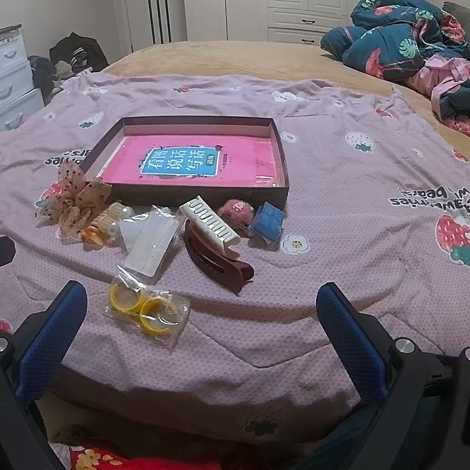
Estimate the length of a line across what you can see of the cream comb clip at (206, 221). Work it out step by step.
True size ≈ 7.0 cm
Endpoints: (187, 202), (230, 245)
Size in the image = sqrt((230 - 187)^2 + (245 - 202)^2) = 61 px
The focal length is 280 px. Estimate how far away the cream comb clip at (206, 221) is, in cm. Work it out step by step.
Depth = focal length * true size / size in the image = 280 * 7.0 / 61 = 32.1 cm
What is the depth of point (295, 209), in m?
0.368
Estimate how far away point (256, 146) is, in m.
0.502
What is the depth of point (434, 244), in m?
0.283
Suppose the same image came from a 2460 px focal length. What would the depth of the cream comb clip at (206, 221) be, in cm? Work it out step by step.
Depth = focal length * true size / size in the image = 2460 * 7.0 / 61 = 282.3 cm
